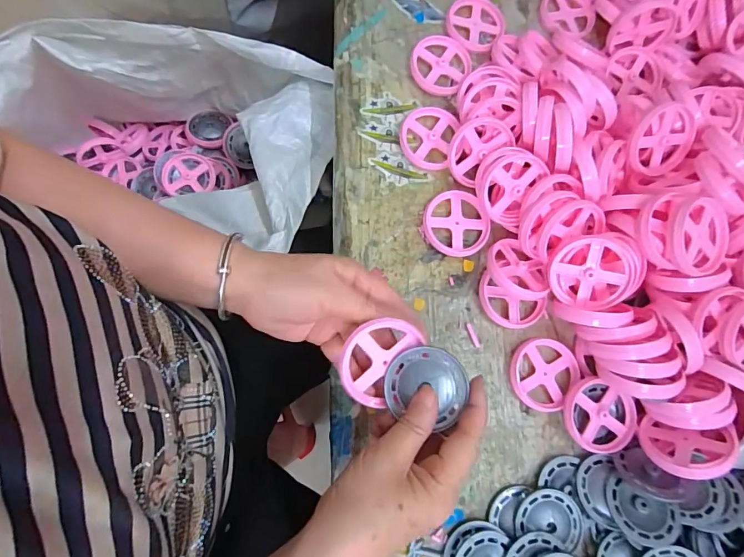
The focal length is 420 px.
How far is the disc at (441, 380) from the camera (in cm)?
29.4
